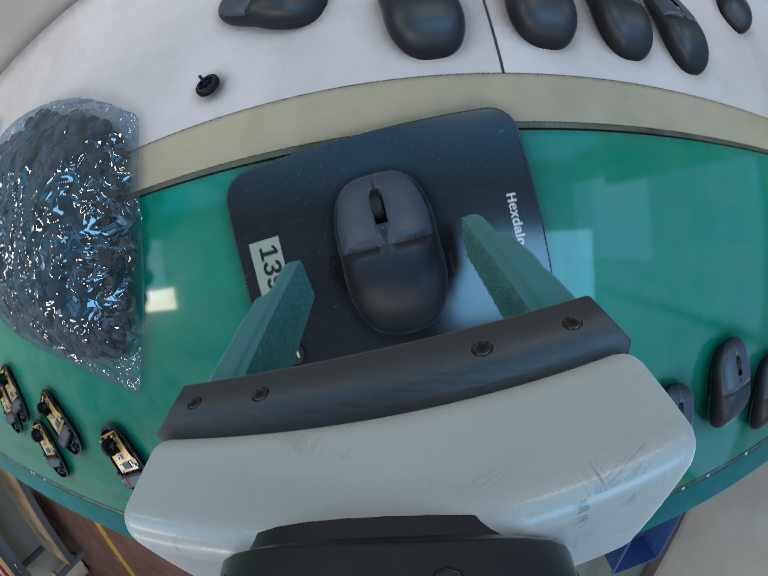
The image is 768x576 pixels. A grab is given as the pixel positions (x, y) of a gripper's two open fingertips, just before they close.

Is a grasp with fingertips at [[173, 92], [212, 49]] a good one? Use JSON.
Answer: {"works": false, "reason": "misses"}

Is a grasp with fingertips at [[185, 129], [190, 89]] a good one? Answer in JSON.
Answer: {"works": false, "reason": "misses"}

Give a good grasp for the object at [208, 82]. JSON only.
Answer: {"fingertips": [[195, 107], [226, 66]]}

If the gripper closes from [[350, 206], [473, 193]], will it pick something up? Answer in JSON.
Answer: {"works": false, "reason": "finger_hits_object"}

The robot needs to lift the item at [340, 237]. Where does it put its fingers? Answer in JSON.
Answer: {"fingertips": [[329, 268], [455, 238]]}

